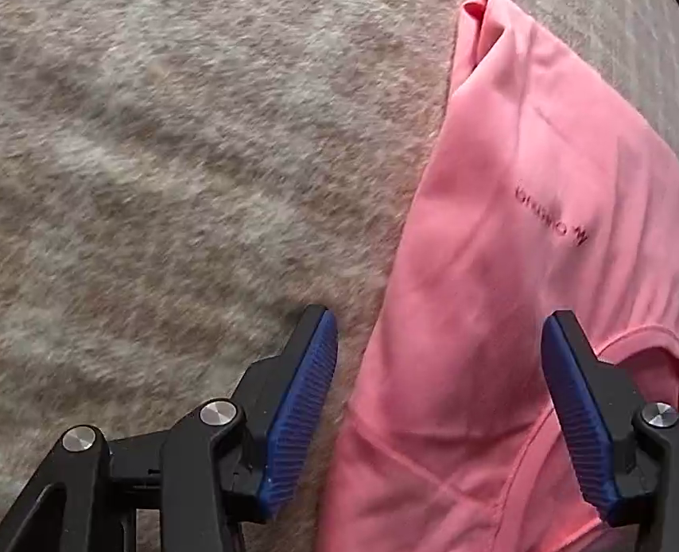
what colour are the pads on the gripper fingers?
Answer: The pads are blue.
Work out how far the pink T-shirt seen at x=532, y=297 is from the camera's viewpoint. [inches]
Answer: 5.5 in
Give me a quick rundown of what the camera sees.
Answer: A garment with a small dark logo and a rounded neckline lies on a fuzzy, faintly striped fabric surface. Two black gripper fingers with ridged pads come in from the bottom, one on each side. The right finger is over the garment near its neckline.
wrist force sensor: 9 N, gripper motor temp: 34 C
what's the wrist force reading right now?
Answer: The wrist force sensor reads 9 N.
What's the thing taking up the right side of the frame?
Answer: It's a pink shirt, partly folded.
Can you tell how far the beige checked blanket seen at x=102, y=27 is from the camera (inches)?
Answer: 3.8 in
